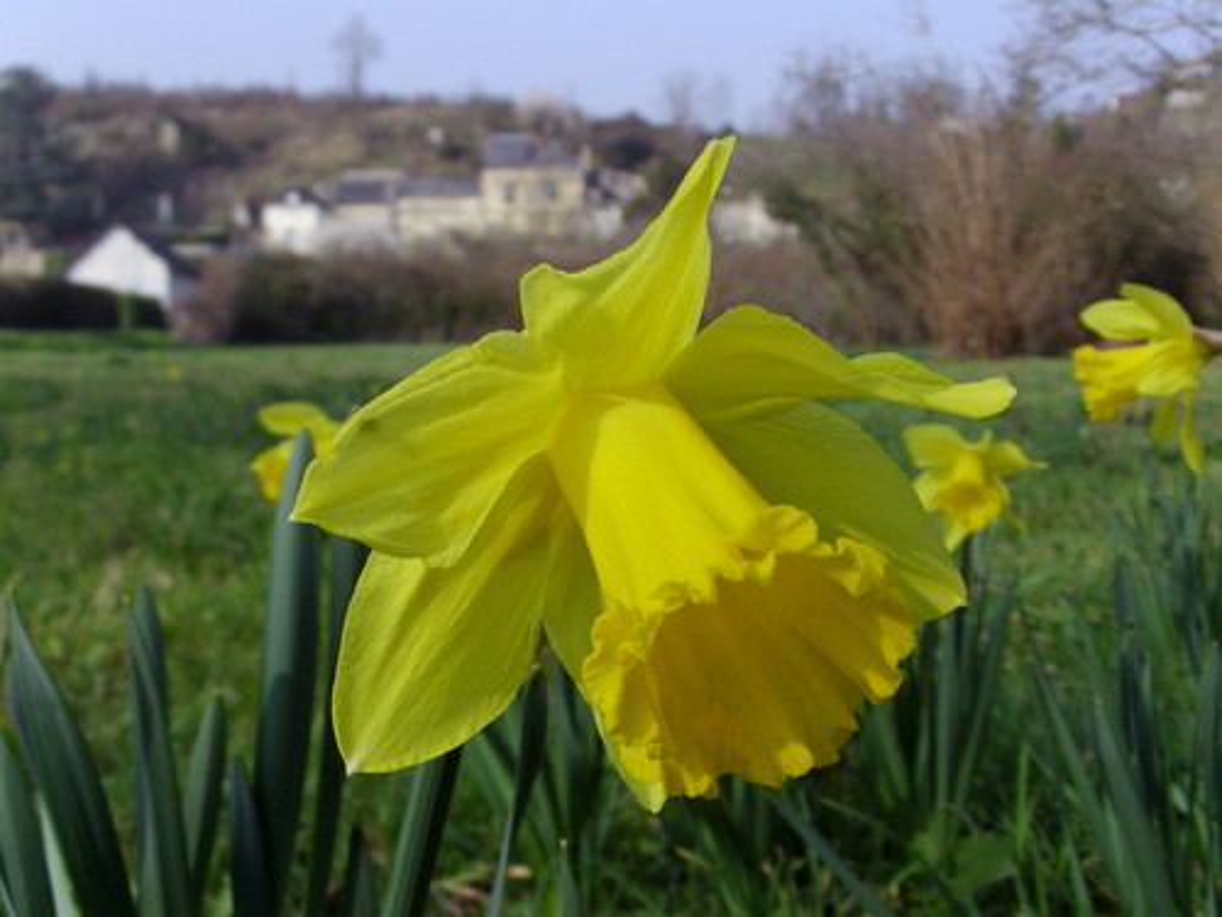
Seen from the camera, of the daffodil petal at x=812, y=370 and the spot at x=810, y=248 the further one is the spot at x=810, y=248.
From the look of it, the yellow daffodil flower at x=634, y=526 is 8 in from the camera.
From where the picture was taken, the spot at x=1132, y=421 is about 11 in away.
The estimated depth of the flower center at x=717, y=607 from the camera is 8 in.
The distance from the camera to the spot at x=942, y=744 is 9 in.
